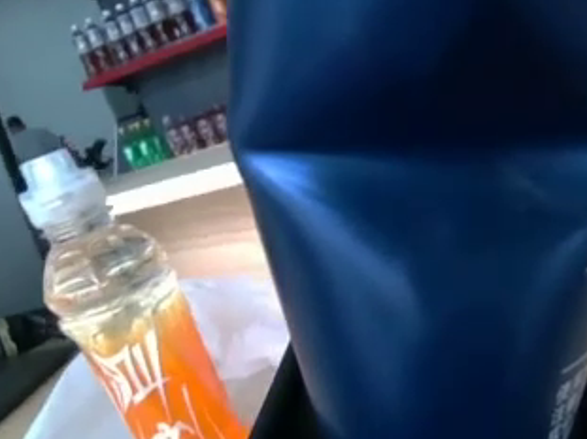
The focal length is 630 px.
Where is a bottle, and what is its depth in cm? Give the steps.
Location: (110, 289)
Edges: (87, 358), (186, 299)
Size in pixels = √((186 − 87)² + (358 − 299)²) = 115 px
Real size ≈ 6.1 cm
Depth = focal length × real size ÷ size in pixels = 630 × 6.1 ÷ 115 = 33.4 cm
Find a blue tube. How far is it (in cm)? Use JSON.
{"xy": [459, 87], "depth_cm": 4.2}
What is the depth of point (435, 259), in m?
0.049
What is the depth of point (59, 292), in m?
0.327
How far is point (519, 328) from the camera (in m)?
0.053
